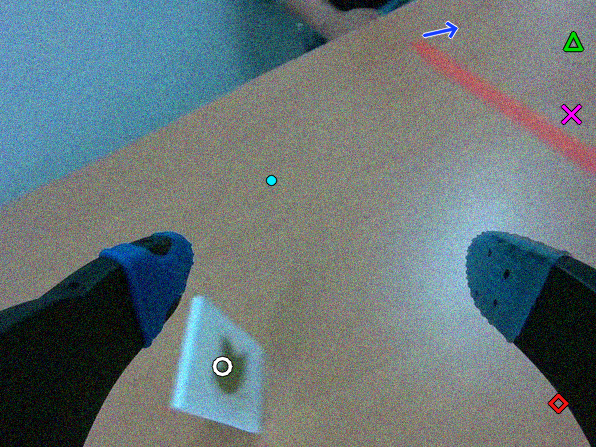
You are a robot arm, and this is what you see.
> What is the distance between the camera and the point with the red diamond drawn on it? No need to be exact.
21 cm.
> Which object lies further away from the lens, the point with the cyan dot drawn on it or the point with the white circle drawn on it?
The point with the cyan dot drawn on it.
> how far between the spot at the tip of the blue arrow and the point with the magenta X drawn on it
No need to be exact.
20 cm.
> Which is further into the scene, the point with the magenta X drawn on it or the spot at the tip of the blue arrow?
The spot at the tip of the blue arrow.
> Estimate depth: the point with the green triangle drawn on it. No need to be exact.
39 cm.
